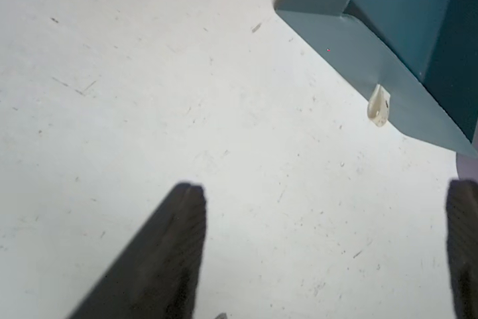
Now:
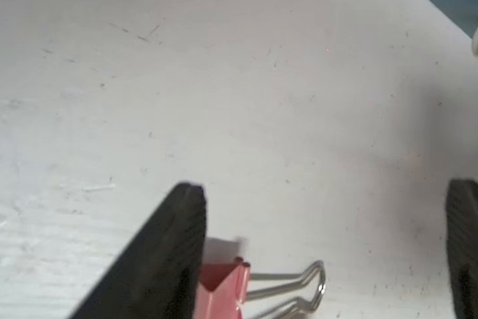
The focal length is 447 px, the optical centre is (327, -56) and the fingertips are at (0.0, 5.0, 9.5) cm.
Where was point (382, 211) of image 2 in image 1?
[285, 265]
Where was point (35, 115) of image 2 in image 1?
out of view
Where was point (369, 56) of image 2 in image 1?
[278, 117]
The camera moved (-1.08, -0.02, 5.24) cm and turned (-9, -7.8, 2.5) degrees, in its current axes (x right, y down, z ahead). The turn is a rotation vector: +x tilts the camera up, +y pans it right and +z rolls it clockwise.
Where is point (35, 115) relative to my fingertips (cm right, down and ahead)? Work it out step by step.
Same point in image 1: out of view, so can't triangulate
Depth by eye ~ 14.9 cm
Right of the camera ~ -9.7 cm
Down from the camera ~ 5.3 cm
Offset = (right, down, depth) - fingertips = (-9.7, 5.3, 14.9) - (0.0, 5.0, 9.5) = (-9.7, 0.3, 5.4) cm
Would the fingertips close on that exact spot? no
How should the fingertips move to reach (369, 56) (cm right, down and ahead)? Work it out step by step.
Same point in image 1: (278, 117)
Lens distortion: small
With the camera's turn undone = (278, 117) rotated by (9, 7.8, -2.5) degrees = (346, 40)
Shift in x = 346 - 369 = -23 px
Pixels from centre = 346 - 327 = 19 px
Depth = (focal length * move right - pixels from centre * move ahead) / shift = (447 * (-1.08) - 19 * 5.24) / (-23) = (-482.76 - 99.56) / (-23) = -582.32 / (-23) = 25.3 cm
Right of the camera ~ 2.4 cm
Down from the camera ~ 5.9 cm
Offset = (right, down, depth) - fingertips = (2.4, 5.9, 25.3) - (0.0, 5.0, 9.5) = (2.4, 0.9, 15.8) cm
Would the fingertips close on that exact spot? no
